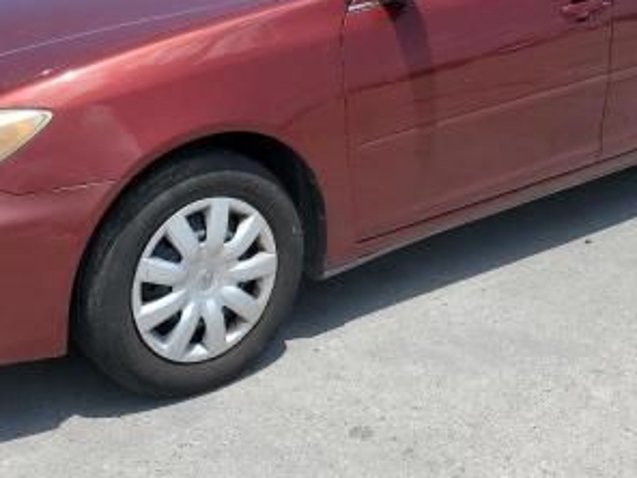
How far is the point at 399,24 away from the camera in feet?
11.3

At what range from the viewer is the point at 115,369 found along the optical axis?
3168mm

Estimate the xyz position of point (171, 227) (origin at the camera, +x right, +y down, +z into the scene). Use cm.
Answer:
(-40, -3, 310)

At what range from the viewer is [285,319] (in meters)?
3.72

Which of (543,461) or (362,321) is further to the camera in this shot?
(362,321)

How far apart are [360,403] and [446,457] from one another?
344 millimetres

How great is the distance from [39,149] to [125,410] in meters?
0.87

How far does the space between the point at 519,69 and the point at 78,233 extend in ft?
5.38

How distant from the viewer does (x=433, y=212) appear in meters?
3.77

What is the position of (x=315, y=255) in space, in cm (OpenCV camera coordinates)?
(-1, 5, 355)

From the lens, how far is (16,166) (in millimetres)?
2804

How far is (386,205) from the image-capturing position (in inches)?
142

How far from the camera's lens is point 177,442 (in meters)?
3.16

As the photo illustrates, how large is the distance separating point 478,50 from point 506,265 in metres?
0.98

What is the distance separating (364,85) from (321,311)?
897 mm

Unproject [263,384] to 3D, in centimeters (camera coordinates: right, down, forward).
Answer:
(-16, 43, 347)

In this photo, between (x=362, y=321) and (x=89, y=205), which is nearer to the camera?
(x=89, y=205)

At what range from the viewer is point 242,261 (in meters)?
3.30

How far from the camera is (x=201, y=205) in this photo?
3.14 metres

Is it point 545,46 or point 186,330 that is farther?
point 545,46

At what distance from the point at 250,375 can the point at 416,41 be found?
1.12 metres
